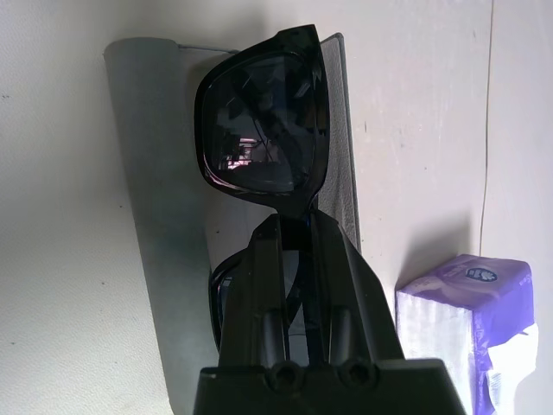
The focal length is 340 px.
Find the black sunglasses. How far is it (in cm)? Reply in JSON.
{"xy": [260, 129], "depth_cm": 12.0}
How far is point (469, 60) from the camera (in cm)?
30.3
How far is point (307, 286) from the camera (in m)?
0.123
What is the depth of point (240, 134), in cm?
12.1
